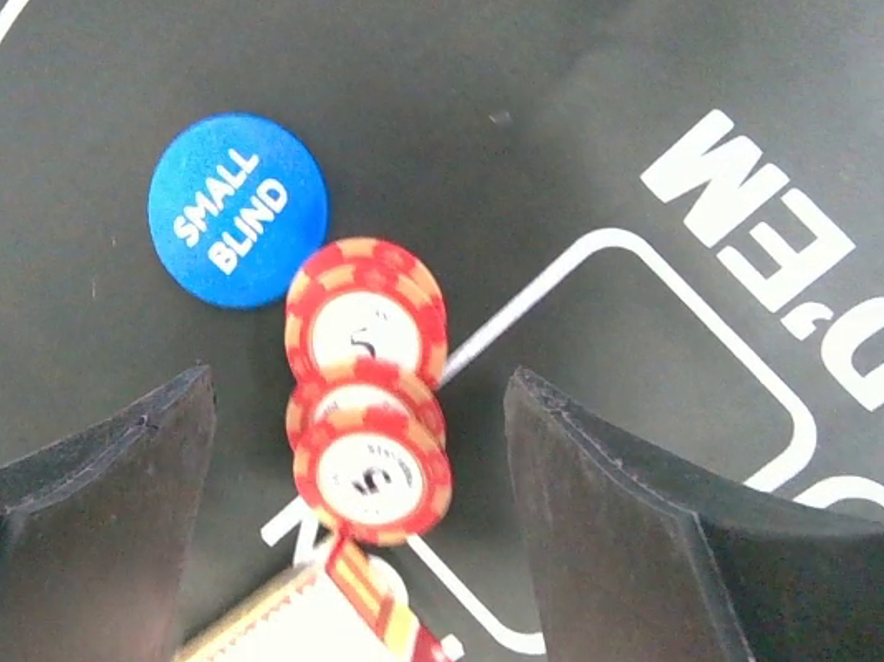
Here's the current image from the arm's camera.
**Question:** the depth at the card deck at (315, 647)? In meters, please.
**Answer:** 0.156 meters

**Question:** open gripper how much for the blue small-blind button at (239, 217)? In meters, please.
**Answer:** 0.047 meters

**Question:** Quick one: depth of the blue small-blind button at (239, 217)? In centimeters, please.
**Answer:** 16.6 centimeters

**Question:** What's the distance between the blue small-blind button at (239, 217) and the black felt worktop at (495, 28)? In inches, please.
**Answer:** 3.0 inches

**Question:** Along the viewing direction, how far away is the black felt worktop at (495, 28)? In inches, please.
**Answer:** 6.0 inches

